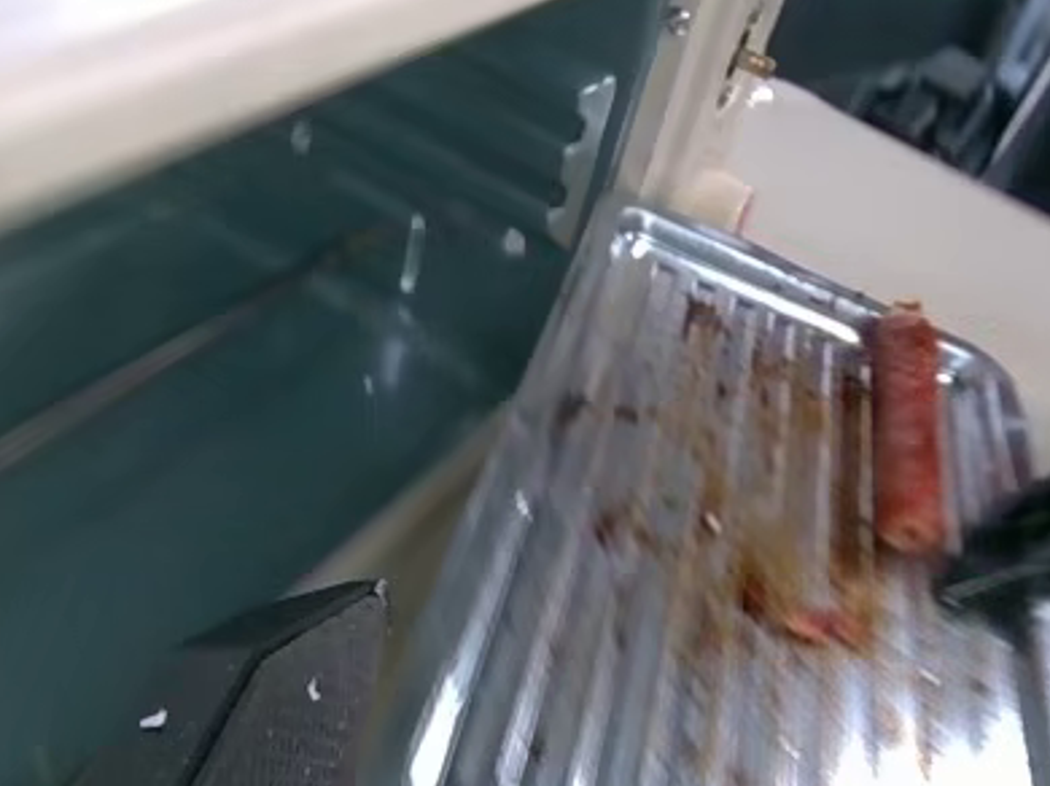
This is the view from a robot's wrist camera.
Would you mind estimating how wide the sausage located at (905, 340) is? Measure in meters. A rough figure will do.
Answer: 0.02 m
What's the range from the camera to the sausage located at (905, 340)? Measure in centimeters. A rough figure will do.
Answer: 31 cm
